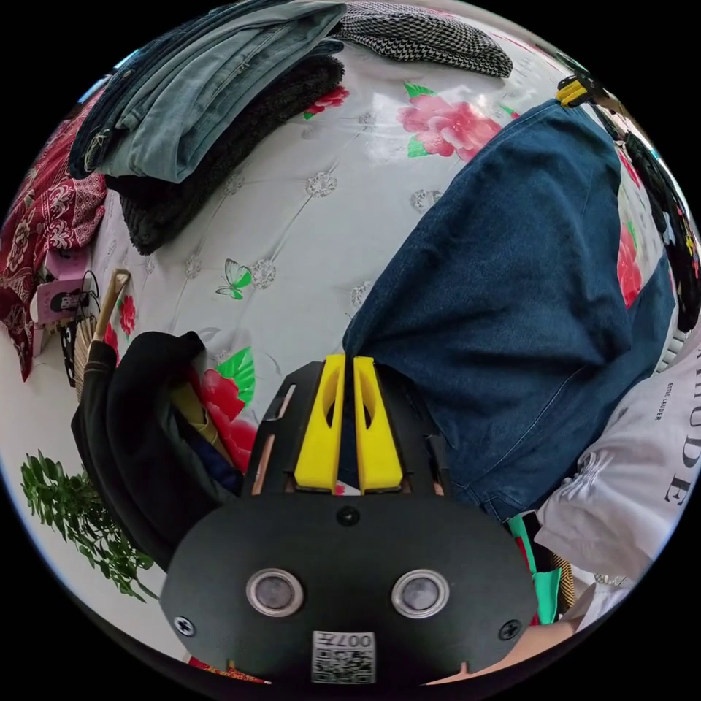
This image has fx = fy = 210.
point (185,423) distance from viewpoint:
217 mm
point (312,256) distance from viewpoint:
223 mm
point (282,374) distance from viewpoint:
260 mm
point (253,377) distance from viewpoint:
266 mm
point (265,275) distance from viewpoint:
233 mm
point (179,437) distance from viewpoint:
192 mm
